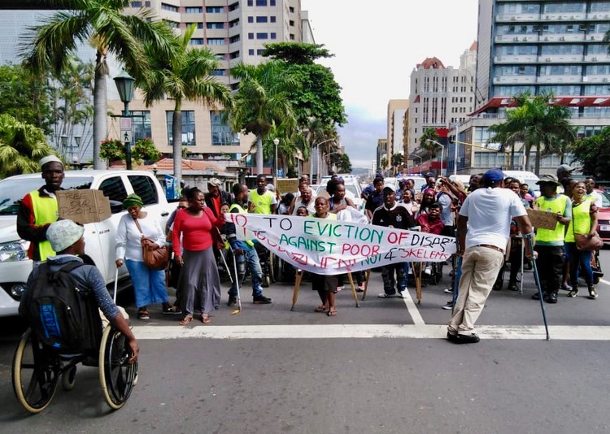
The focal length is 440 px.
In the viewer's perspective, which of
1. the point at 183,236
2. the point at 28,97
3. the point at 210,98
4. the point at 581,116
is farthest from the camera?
the point at 581,116

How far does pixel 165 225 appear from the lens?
24.5ft

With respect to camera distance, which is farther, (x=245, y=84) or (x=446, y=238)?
(x=245, y=84)

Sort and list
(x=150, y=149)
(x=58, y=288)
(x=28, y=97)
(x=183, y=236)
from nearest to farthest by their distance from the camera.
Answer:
(x=58, y=288) < (x=183, y=236) < (x=150, y=149) < (x=28, y=97)

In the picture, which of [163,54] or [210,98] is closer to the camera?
[163,54]

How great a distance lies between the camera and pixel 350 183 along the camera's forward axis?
48.6 ft

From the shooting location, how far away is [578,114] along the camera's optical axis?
6800cm

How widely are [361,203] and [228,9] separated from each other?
75204 mm

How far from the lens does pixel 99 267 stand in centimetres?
561

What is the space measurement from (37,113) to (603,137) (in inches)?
1949

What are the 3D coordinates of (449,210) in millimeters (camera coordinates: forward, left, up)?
(8445, -2764, 132)

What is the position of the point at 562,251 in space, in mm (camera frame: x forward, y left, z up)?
(6723, -3923, -527)

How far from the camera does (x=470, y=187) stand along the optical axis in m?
8.79

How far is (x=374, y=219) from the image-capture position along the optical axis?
22.7 ft

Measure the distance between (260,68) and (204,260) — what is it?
20.8 metres

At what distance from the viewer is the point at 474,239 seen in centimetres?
497

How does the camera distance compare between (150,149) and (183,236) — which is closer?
(183,236)

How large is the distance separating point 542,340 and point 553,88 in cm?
8465

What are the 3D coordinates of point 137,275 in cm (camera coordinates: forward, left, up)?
(579, 220, -76)

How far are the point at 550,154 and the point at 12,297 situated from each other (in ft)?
153

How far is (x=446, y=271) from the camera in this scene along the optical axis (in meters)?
9.15

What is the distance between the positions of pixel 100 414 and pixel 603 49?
9110 cm

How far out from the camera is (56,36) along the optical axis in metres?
12.0
